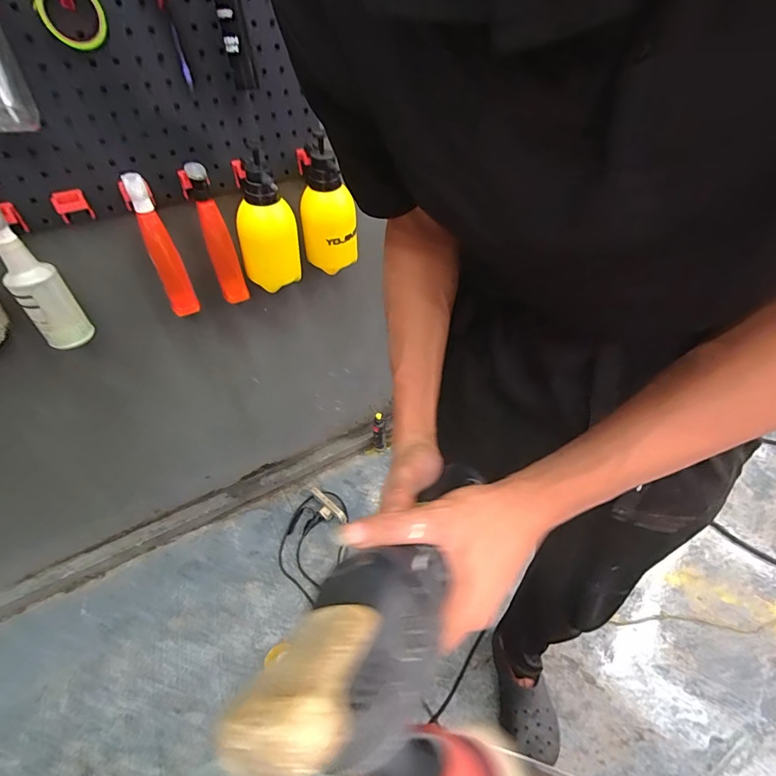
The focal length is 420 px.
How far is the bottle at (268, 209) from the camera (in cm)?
93.6
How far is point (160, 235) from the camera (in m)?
0.86
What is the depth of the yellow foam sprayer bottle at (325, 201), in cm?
98.5
